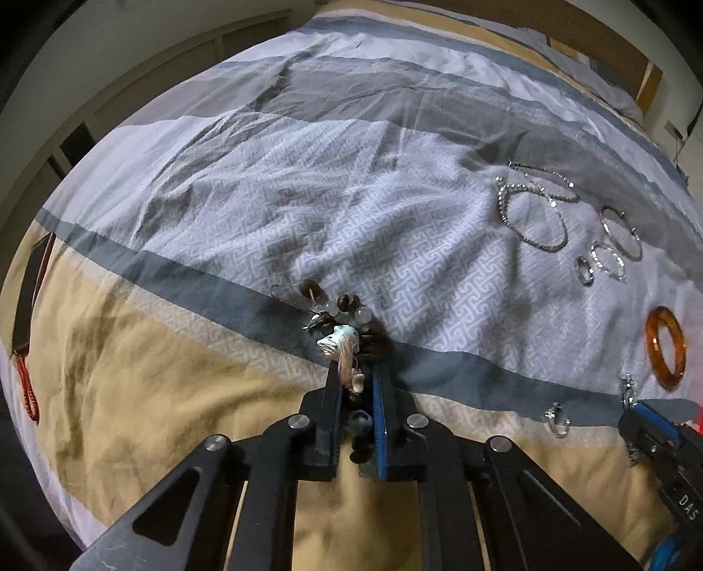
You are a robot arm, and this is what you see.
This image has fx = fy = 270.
### Could you work out the distance between the surface at column 550, row 457 and the surface at column 168, row 135? (Unit: centimeters)
42.8 centimetres.

### what depth is the surface at column 550, row 457 at
(Unit: centimeters)
9.5 centimetres.

### How far away does the surface at column 277, row 435 sit from the point where this was shot? (Unit: centimeters)
6.8 centimetres.

### Guess how far the surface at column 437, row 291 is from the lens. (Unit: centimeters)
13.0 centimetres.

